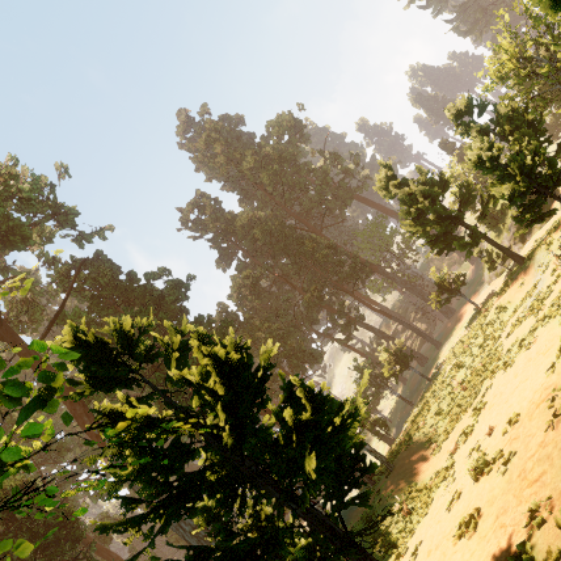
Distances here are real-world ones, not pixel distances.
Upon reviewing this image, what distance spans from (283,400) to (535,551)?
5.32 metres

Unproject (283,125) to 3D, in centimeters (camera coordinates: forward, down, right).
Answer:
(6156, -2220, 81)

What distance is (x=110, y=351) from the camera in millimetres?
7906

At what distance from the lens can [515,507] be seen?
821cm

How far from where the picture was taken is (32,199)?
1188 inches

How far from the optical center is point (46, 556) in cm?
2969

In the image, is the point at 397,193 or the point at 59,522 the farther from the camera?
the point at 59,522

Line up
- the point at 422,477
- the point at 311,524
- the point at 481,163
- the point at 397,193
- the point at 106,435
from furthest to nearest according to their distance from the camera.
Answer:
the point at 397,193 > the point at 422,477 > the point at 481,163 > the point at 311,524 > the point at 106,435

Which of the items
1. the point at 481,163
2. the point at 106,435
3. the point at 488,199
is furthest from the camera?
the point at 488,199

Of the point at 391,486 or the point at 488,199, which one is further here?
the point at 488,199

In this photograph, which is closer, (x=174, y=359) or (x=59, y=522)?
(x=174, y=359)

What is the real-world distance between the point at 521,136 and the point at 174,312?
28.1 m

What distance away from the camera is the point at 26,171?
30204mm

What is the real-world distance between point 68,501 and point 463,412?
43672 mm

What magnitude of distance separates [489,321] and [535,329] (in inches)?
324

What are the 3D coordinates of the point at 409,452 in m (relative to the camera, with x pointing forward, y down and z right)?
(20.17, 8.70, 6.54)

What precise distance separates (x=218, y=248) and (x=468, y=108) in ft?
124

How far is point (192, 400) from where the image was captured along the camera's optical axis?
24.4 ft

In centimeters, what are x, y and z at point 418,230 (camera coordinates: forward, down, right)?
(2781, -341, 950)

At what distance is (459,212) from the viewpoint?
24.8 meters

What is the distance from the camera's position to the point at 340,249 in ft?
166

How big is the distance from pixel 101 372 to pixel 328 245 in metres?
39.7

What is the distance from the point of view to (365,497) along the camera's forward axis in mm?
7129
